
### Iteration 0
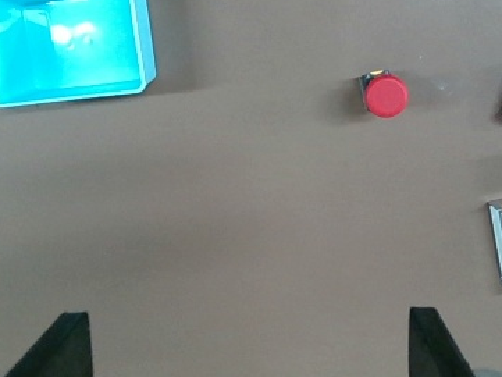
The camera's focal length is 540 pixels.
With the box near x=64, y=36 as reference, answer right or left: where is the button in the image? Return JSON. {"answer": "right"}
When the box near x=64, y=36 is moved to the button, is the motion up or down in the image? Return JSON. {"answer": "down"}

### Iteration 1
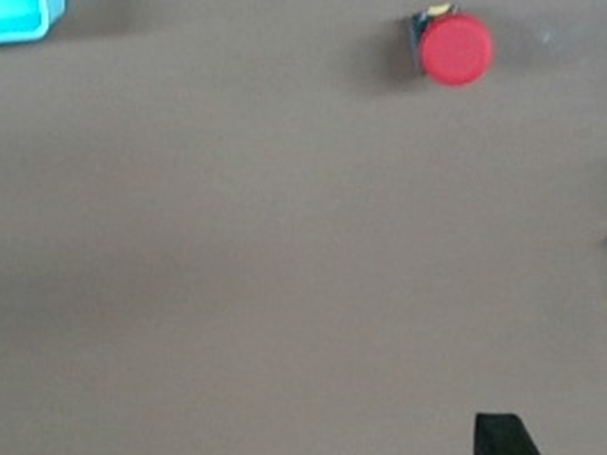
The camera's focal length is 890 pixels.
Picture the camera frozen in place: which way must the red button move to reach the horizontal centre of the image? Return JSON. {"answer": "left"}
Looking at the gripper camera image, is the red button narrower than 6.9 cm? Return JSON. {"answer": true}
